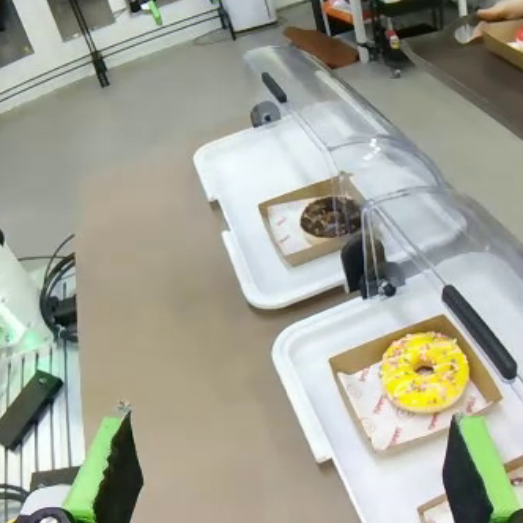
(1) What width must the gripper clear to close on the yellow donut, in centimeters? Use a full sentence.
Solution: The real-world width of the yellow donut is close to 9.3 cm.
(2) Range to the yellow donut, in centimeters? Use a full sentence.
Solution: From the lens, the yellow donut is about 55.1 cm away.
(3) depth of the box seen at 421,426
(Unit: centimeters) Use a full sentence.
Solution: The box seen at 421,426 appears at a camera distance of 55.0 cm.
